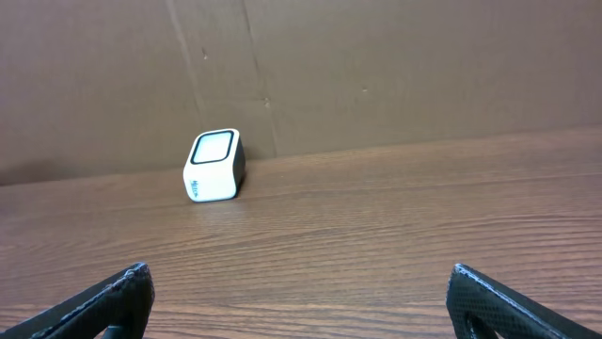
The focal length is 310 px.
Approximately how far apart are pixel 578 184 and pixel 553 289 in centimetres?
21.3

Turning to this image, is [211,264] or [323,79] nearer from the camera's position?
[211,264]

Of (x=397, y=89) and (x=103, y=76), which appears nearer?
(x=397, y=89)

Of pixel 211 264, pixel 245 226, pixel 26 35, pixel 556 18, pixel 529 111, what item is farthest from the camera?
pixel 26 35

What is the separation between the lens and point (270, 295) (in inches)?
12.86

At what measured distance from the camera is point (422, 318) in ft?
0.891

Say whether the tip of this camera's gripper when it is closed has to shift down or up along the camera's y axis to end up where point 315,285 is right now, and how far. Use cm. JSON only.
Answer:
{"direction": "down", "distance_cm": 9.2}

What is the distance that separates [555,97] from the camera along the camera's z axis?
53.6cm

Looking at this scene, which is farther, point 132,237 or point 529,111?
point 529,111

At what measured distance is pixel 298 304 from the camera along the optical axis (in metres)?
0.309

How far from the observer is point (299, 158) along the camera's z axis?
2.089 ft

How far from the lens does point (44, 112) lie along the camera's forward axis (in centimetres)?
72.1

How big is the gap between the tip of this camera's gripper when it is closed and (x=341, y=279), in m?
0.253

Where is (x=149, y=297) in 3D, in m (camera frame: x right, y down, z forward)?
(-0.046, 0.040, 0.094)

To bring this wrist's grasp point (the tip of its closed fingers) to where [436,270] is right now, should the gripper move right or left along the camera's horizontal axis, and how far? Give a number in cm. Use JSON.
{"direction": "right", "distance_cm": 14.5}

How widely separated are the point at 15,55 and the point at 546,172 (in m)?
1.038

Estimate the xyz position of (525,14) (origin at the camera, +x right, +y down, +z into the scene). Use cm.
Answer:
(36.7, -24.8, 48.9)

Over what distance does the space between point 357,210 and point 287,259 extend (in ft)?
0.424

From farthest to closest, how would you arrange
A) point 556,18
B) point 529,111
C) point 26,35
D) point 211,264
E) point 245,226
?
point 26,35, point 529,111, point 556,18, point 245,226, point 211,264

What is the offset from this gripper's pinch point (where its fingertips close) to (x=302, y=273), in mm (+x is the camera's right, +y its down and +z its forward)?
(5, 85, 252)

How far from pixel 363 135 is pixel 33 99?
0.767 meters

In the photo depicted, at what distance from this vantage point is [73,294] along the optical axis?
38.1cm

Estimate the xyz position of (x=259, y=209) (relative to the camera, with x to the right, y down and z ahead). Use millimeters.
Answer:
(-62, 66, 487)

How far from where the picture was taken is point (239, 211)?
1.611 ft

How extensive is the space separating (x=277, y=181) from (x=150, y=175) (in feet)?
1.070

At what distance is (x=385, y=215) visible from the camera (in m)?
0.416

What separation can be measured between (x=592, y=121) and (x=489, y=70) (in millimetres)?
212
